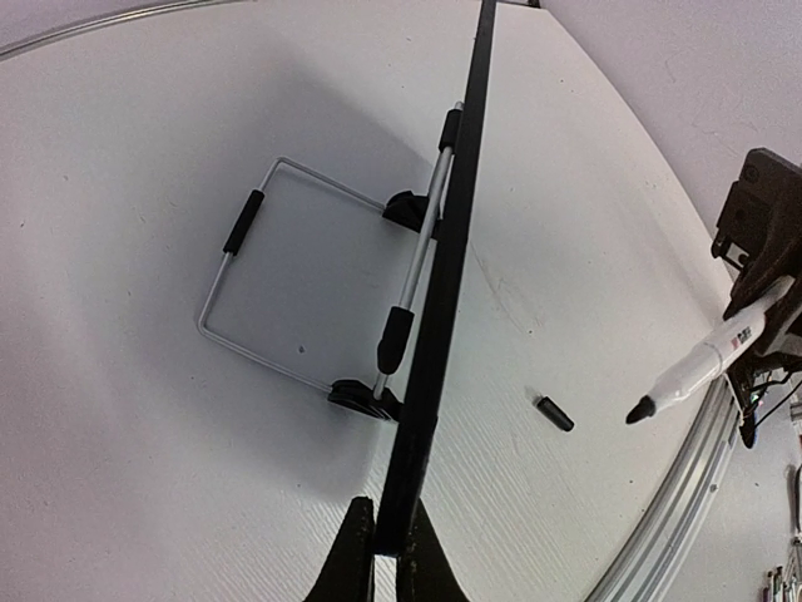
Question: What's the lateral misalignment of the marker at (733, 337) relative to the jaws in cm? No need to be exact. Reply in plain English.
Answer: Looks like 9cm right.

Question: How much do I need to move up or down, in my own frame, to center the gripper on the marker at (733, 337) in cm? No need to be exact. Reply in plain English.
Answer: 4cm up in the wrist view.

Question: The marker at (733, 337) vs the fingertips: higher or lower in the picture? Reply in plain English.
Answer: The marker at (733, 337) is higher in the picture.

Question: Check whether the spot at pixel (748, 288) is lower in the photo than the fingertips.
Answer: No.

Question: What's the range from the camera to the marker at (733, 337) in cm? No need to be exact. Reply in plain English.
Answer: I'd say 8cm.

